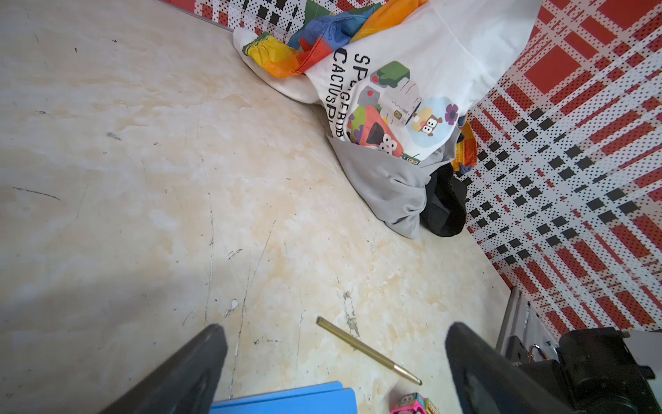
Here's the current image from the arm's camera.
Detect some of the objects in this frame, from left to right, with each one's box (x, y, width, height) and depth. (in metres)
rainbow colored cloth: [242, 0, 185, 78]; 0.362 m
white printed t-shirt: [305, 0, 235, 164]; 0.361 m
gold pen: [317, 316, 105, 69]; 0.245 m
gray cloth: [328, 128, 133, 110]; 0.380 m
black cloth: [420, 164, 47, 73]; 0.480 m

